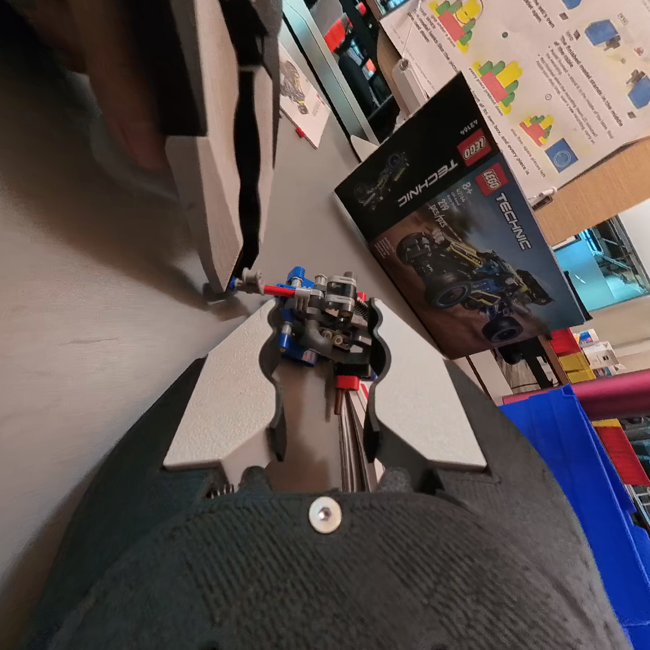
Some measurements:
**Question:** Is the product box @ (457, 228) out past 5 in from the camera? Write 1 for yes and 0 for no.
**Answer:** 1

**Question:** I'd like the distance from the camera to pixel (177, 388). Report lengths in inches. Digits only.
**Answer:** 3.2

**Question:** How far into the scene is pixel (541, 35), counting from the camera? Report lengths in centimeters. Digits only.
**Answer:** 30.8

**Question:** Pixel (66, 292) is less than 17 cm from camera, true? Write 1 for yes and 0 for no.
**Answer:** 1

